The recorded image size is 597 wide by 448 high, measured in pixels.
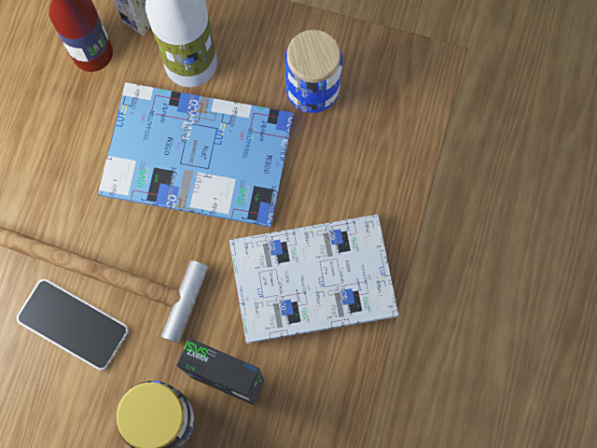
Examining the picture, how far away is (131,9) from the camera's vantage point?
4.610 ft

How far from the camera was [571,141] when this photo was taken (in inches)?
91.75

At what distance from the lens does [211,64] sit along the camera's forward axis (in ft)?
4.696

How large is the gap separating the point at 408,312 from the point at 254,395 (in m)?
0.991

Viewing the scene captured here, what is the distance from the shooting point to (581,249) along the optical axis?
2.272 metres

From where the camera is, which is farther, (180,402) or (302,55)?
(302,55)

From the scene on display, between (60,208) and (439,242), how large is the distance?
3.524ft

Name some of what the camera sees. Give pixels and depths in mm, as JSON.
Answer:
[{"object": "hammer", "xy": [119, 278], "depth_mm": 1372}, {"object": "phone", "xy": [73, 324], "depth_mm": 1375}]

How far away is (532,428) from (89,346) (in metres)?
1.159

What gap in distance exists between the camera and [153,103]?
1.446 meters

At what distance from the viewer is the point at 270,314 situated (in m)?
1.369

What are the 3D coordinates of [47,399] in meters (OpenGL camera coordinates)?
(-0.335, -0.233, -1.360)

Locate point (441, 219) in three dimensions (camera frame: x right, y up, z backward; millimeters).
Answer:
(321, 9, -2288)

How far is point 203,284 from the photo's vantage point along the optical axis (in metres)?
1.396

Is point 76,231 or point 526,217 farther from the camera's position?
point 526,217

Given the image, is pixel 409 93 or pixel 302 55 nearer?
pixel 302 55

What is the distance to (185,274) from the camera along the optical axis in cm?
137.9

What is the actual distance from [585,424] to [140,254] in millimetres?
1202
